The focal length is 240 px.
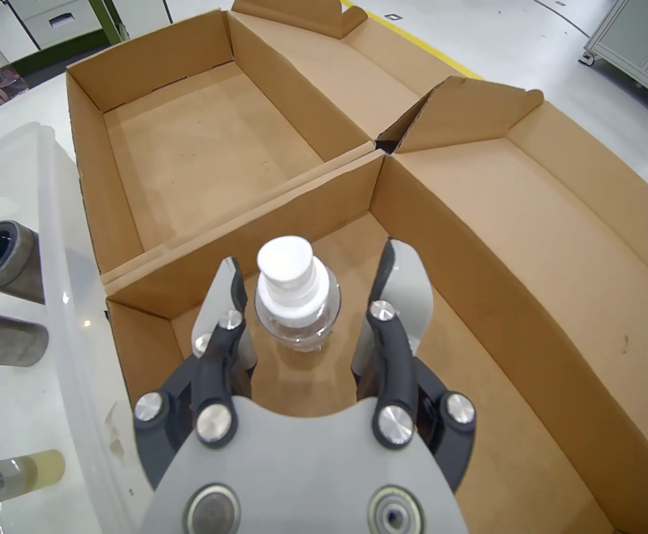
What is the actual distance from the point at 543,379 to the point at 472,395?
0.047m

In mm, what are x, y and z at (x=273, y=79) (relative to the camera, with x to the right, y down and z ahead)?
(-53, -207, 268)

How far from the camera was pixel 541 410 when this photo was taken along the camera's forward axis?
158mm

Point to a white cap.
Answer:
[293, 298]

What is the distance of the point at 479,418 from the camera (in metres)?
0.164

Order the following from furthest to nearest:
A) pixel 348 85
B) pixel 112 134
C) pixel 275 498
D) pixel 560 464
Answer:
pixel 112 134, pixel 348 85, pixel 560 464, pixel 275 498

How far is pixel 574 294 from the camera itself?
0.143 m

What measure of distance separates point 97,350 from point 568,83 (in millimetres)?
2338

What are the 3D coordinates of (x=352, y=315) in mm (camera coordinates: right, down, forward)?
(26, 45, 194)

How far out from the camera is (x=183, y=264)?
15.4cm

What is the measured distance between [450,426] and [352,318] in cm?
13.0

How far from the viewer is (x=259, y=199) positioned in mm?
164

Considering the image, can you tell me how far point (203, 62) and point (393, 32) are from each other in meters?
0.295

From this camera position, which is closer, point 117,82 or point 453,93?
point 453,93

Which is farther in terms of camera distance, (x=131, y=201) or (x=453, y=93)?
(x=131, y=201)

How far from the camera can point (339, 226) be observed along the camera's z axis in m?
0.224

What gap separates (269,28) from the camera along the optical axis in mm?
287

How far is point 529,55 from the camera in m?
1.408
